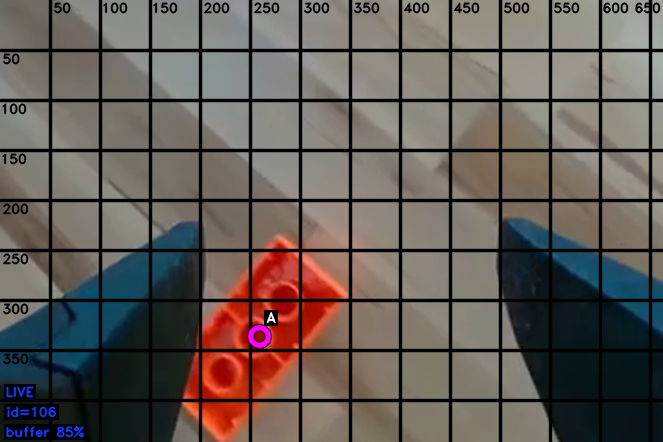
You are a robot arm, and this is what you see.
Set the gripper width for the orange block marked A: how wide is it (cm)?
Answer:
3.2 centimetres
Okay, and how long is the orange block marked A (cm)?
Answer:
Approximately 6.5 centimetres.
